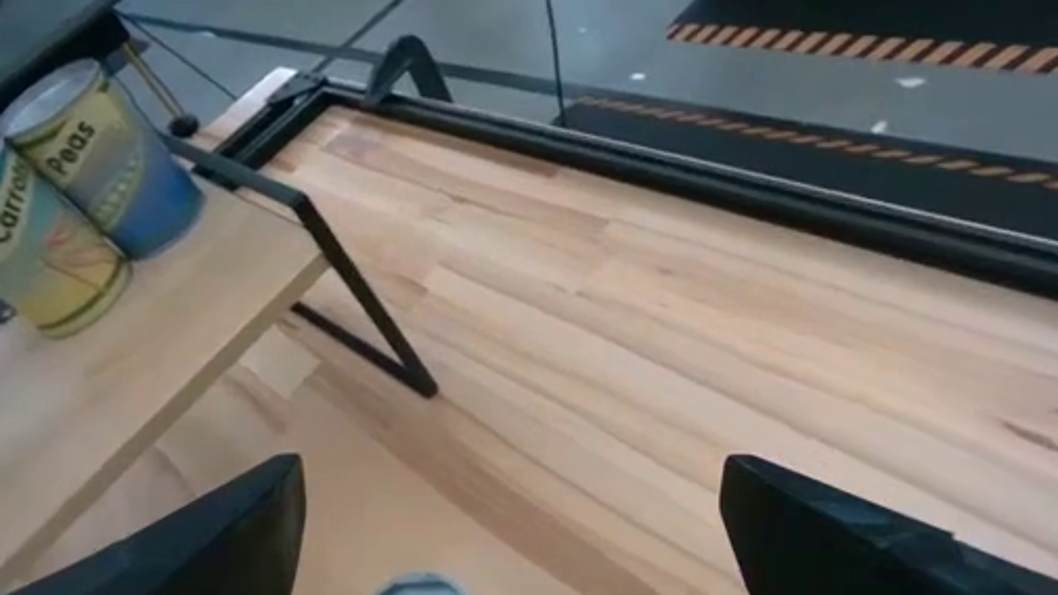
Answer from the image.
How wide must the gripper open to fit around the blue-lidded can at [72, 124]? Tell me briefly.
The blue-lidded can at [72, 124] is roughly 2.4 inches across.
